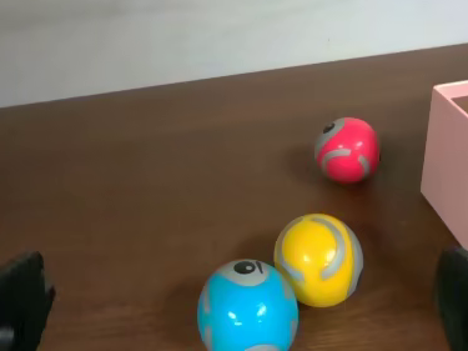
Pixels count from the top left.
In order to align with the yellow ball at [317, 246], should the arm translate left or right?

Right.

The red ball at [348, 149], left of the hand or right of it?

Right.

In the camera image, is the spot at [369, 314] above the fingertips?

No.

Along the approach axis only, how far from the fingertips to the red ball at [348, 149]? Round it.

23 centimetres.

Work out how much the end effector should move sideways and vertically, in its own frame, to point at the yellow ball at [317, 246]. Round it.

Right by 4 centimetres; down by 10 centimetres.

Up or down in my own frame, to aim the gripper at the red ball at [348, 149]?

Down.

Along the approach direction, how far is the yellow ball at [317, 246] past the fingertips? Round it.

12 centimetres.

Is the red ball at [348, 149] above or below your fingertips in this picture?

Above.

